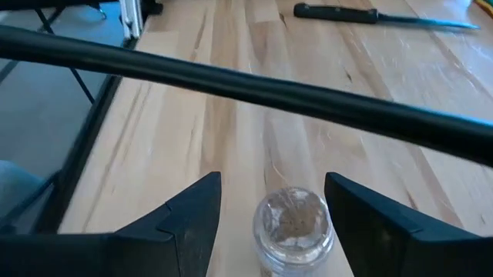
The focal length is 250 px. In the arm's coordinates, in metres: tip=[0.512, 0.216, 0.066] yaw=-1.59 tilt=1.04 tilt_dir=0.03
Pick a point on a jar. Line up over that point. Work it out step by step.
Jar: at (294, 224)
Where the gripper would land: (275, 195)
Error right in the picture ≈ 0.008 m
Error up in the picture ≈ -0.014 m
Picture right, in the arm's axes = (cos(yaw), sin(yaw)) = (cos(-1.59), sin(-1.59)) = (-0.019, -1.000)
Picture up, in the arm's axes = (-sin(yaw), cos(yaw)) = (1.000, -0.019)
Move = error right × picture right + error up × picture up = 0.008 × (-0.019, -1.000) + (-0.014) × (1.000, -0.019) = (-0.014, -0.008) m
Goal = tip + move = (0.512, 0.216) + (-0.014, -0.008) = (0.498, 0.208) m
Length of the move = √((-0.014)² + (-0.008)²) = 0.016 m
Lined up before moving (within 0.02 m)? 0.016 < 0.02, so yes
